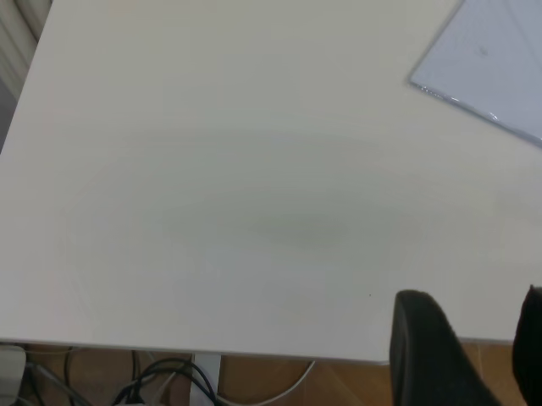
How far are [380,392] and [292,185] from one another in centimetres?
86.0

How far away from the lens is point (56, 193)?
519 mm

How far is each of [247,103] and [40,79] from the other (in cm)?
23.3

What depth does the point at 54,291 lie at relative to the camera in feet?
1.563

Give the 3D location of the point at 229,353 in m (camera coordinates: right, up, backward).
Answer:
(-0.040, -0.124, -0.447)

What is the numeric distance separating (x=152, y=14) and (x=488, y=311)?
48.7 cm

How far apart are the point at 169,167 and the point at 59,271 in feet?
0.470

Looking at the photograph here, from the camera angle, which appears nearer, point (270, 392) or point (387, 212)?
point (387, 212)

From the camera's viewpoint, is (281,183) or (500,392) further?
(500,392)

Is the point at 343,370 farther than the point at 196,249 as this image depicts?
Yes

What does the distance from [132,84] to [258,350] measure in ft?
1.059

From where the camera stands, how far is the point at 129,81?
1.890 ft

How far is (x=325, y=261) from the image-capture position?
0.482 metres

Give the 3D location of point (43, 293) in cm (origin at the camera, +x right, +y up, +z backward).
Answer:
(-21.2, -7.7, -47.6)

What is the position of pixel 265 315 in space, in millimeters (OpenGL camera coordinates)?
(-10, -95, -461)

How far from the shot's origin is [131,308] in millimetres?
467

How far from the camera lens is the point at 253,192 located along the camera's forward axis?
0.515 m

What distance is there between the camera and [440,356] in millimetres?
94

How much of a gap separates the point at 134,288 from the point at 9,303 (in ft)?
0.367

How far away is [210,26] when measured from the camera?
60.8 cm

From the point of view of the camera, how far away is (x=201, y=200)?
51.2cm
